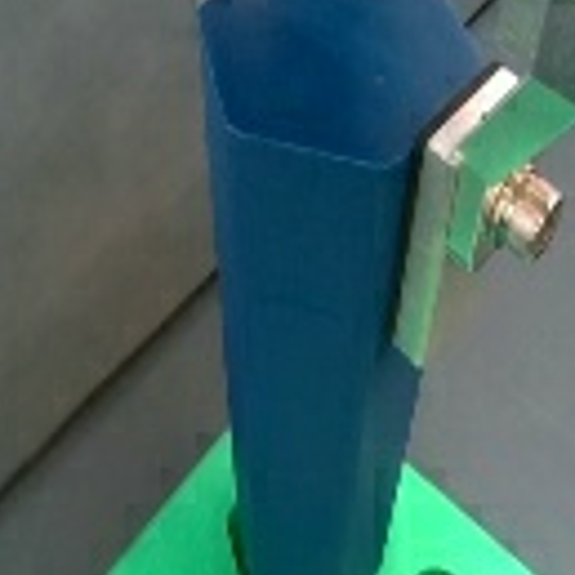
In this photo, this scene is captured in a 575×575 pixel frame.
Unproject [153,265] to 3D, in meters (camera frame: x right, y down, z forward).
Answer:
(-0.067, -0.008, 0.353)

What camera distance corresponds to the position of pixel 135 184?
1.139 ft

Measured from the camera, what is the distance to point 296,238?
0.369 feet

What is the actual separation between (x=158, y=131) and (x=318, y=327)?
0.821ft

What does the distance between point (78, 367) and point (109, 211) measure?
0.058 m

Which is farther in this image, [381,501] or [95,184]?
[95,184]

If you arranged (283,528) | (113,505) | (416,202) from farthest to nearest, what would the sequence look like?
(113,505) → (283,528) → (416,202)

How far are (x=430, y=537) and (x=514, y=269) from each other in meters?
0.169

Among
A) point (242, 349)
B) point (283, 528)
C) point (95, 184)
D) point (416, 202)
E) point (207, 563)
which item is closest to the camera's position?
point (416, 202)

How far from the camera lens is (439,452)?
1.035ft

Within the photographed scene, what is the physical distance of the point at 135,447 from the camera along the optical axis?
32.0cm

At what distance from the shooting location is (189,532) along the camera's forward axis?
24.3cm

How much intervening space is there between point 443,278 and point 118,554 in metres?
0.222

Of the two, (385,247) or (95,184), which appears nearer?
(385,247)

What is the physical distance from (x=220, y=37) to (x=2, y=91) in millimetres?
223

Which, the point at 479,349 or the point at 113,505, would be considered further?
the point at 479,349

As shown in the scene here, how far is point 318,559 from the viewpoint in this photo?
0.180 metres

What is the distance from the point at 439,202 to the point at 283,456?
68mm

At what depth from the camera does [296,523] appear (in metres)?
0.171

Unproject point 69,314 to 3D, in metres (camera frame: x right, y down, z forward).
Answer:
(-0.101, 0.009, 0.323)

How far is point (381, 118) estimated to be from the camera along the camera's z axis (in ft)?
0.348

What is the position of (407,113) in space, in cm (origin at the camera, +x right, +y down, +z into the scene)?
(1.8, -1.9, 10.7)

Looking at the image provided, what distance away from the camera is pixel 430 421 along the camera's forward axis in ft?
1.065
